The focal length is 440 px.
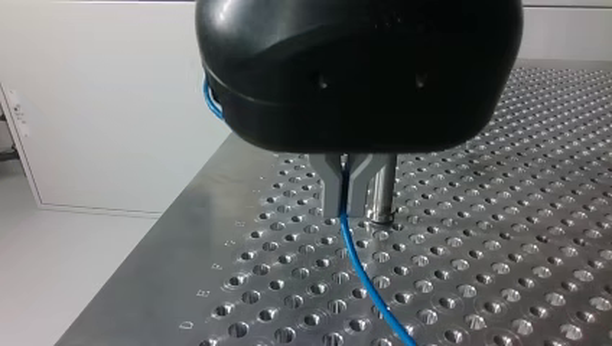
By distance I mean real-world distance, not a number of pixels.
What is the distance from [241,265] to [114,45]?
3.886 feet

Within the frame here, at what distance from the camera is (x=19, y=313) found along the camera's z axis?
3.649ft

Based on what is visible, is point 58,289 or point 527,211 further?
point 58,289

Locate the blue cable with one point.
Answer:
[365, 277]

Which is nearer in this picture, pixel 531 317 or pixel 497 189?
pixel 531 317

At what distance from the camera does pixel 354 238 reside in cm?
24.7

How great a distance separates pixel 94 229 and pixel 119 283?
1.367 meters

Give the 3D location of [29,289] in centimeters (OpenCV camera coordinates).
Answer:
(-76.2, 27.7, 118.9)

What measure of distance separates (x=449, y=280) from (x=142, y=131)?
1272mm

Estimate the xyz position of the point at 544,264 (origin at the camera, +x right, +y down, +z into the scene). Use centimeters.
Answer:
(12.1, 4.0, 22.8)

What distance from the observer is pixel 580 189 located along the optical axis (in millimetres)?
300

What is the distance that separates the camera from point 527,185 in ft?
1.011

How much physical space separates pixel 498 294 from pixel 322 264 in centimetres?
8.6

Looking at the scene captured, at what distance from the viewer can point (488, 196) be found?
0.951 ft

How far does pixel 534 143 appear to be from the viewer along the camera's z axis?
369mm

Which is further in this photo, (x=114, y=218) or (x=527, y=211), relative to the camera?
(x=114, y=218)

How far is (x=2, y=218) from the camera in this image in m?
1.489

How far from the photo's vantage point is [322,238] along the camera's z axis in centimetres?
24.8
